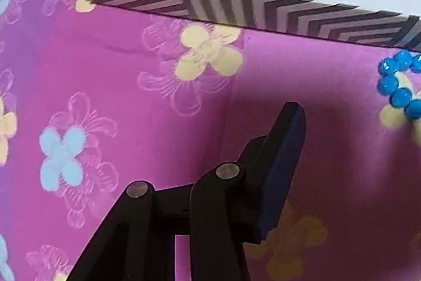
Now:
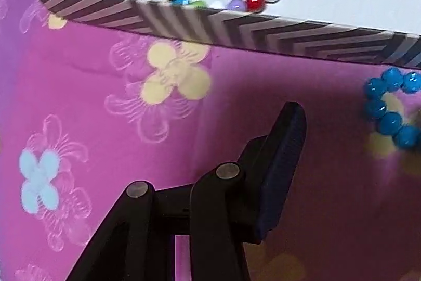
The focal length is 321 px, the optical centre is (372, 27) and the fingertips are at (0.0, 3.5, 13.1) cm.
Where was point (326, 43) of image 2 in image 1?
[350, 25]
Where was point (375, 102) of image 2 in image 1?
[388, 79]
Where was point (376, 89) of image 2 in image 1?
[389, 68]
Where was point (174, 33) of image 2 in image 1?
[210, 15]
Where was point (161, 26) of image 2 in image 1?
[201, 8]
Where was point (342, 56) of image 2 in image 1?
[361, 38]
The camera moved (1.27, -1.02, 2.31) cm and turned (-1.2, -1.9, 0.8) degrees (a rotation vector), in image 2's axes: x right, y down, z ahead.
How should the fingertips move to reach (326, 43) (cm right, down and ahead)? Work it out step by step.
Same point in image 1: (350, 25)
Lens distortion: small
Without the rotation = (350, 25) rotated by (1.2, 1.9, -0.8) degrees = (361, 19)
Disparity in x = 361 - 326 = 35 px
Pixels from centre = 361 - 372 = -11 px
Depth = (focal length * move right - pixels from centre * move ahead) / disparity = (321 * 1.27 - (-11) * 2.31) / 35 = (407.67 - (-25.41)) / 35 = 433.08 / 35 = 12.4 cm
Right of the camera = (x - centre x) * depth / focal length = (326 - 372) * 12.4 / 321 = -1.8 cm
Down from the camera = (y - centre y) * depth / focal length = (43 - 27) * 12.4 / 321 = 0.6 cm
Offset = (right, down, depth) - fingertips = (-1.8, 0.6, 12.4) - (0.0, 3.5, 13.1) = (-1.8, -2.9, -0.7) cm
Between the fingers? no
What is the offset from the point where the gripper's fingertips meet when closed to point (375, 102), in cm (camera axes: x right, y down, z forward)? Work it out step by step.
Same point in image 1: (388, 79)
Lens distortion: small
Without the rotation = (388, 79) rotated by (1.2, 1.9, -0.8) degrees = (399, 72)
Disparity in y = 72 - 102 = -30 px
Pixels from centre = 72 - 27 = 45 px
Depth = (focal length * move down - pixels from centre * move ahead) / disparity = (321 * (-1.02) - 45 * 2.31) / (-30) = (-327.42 - 103.95) / (-30) = -431.37 / (-30) = 14.4 cm
Right of the camera = (x - centre x) * depth / focal length = (375 - 372) * 14.4 / 321 = 0.1 cm
Down from the camera = (y - centre y) * depth / focal length = (102 - 27) * 14.4 / 321 = 3.4 cm
Offset = (right, down, depth) - fingertips = (0.1, 3.4, 14.4) - (0.0, 3.5, 13.1) = (0.1, -0.1, 1.3) cm
Between the fingers? maybe
